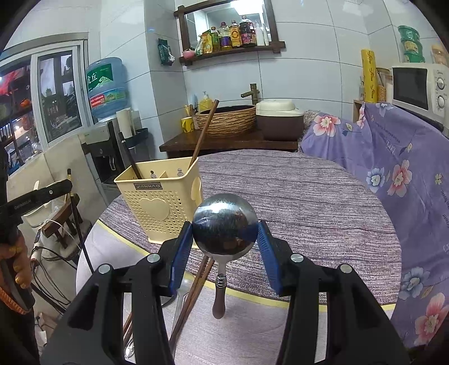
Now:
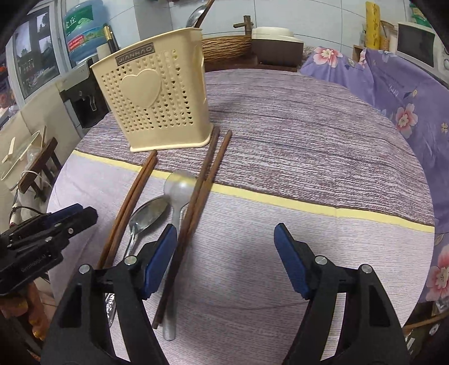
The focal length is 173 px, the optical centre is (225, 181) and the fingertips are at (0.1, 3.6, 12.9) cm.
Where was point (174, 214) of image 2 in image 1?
[179, 298]
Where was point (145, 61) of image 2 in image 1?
[156, 193]
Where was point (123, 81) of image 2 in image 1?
[141, 200]
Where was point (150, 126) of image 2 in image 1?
[163, 230]
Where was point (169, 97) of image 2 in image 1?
[176, 217]
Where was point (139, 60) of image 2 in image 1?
[151, 191]
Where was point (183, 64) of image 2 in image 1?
[183, 200]
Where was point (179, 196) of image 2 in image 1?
[182, 287]
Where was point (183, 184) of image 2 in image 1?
[185, 280]
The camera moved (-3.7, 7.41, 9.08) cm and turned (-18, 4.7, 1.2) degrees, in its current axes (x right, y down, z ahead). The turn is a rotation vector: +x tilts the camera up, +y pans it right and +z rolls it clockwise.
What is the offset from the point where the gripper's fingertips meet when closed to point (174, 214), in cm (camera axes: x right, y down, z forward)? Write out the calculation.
Same point in image 1: (179, 298)
Lens distortion: too large to triangulate
Depth by eye ≈ 15.4 cm
Right of the camera ≈ -4.7 cm
Down from the camera ≈ 3.0 cm
Offset = (right, down, depth) - fingertips = (-4.7, 3.0, 15.4) - (0.1, 3.6, 12.9) = (-4.8, -0.6, 2.5) cm
Would closing now pinch that exact spot? no
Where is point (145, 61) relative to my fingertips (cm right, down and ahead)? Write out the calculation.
Same point in image 1: (156, 193)
Lens distortion: too large to triangulate
Depth by eye ≈ 13.8 cm
Right of the camera ≈ -8.5 cm
Down from the camera ≈ -12.9 cm
Offset = (right, down, depth) - fingertips = (-8.5, -12.9, 13.8) - (0.1, 3.6, 12.9) = (-8.6, -16.5, 0.9) cm
Would closing now pinch that exact spot? no
